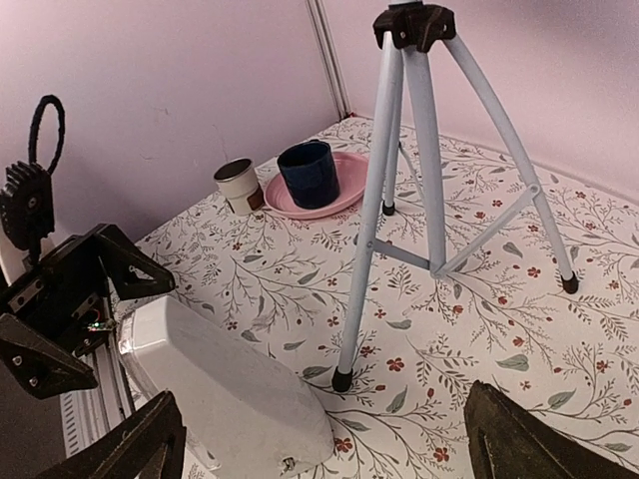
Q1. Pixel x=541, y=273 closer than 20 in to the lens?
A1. Yes

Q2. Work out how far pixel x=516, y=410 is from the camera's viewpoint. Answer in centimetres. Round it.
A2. Pixel x=516, y=410 sits about 7 cm away.

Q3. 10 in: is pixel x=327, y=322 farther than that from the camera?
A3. Yes

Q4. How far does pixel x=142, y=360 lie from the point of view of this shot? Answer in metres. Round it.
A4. The depth is 0.16 m.

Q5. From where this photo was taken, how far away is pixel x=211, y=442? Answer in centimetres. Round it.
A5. 19 cm, roughly.

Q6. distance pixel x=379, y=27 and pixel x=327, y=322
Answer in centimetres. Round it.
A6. Roughly 31 cm.

